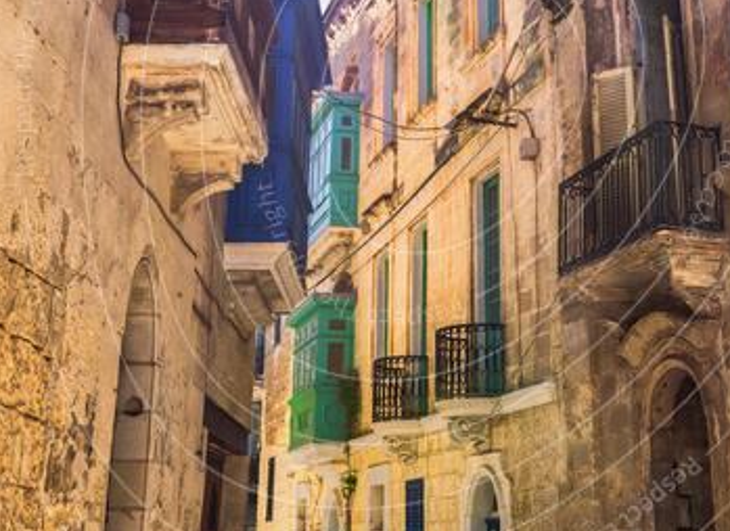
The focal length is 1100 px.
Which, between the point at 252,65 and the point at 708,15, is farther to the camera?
the point at 708,15

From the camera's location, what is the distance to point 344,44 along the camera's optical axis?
2524cm

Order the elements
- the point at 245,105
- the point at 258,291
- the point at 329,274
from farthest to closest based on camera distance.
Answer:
1. the point at 329,274
2. the point at 258,291
3. the point at 245,105

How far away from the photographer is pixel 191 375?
9083 mm

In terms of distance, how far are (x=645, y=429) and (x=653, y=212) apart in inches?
101

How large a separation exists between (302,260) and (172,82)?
23.6 feet

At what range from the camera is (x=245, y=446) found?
12.3m

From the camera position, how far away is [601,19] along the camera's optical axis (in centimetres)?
1228

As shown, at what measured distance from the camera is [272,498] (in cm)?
2688

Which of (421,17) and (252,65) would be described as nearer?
(252,65)

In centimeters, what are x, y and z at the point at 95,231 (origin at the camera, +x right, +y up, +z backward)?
(-150, 20, -629)

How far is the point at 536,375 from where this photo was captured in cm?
1379

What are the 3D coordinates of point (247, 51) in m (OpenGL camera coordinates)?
(-0.88, 1.63, -8.31)

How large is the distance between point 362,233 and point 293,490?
6308mm

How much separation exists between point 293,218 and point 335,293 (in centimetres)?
1111

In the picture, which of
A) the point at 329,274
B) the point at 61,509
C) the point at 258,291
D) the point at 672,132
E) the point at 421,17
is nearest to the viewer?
the point at 61,509

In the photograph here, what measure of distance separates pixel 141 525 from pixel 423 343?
10790 mm

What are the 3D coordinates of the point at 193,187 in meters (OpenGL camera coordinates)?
(-1.29, 0.61, -8.45)

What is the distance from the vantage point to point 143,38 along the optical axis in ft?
22.0

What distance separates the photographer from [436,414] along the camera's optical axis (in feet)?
54.9

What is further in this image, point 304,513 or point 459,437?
point 304,513

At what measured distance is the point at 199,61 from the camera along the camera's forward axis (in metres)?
6.68

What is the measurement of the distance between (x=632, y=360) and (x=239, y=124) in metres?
5.83
